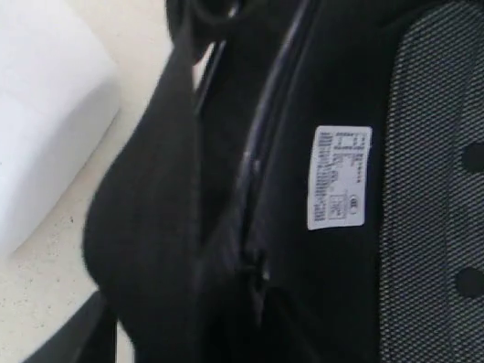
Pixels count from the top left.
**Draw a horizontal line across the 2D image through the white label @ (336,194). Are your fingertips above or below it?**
Below

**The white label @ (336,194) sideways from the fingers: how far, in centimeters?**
Right by 6.0 centimeters

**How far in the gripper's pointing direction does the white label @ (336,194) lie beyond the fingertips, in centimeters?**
7.0 centimeters

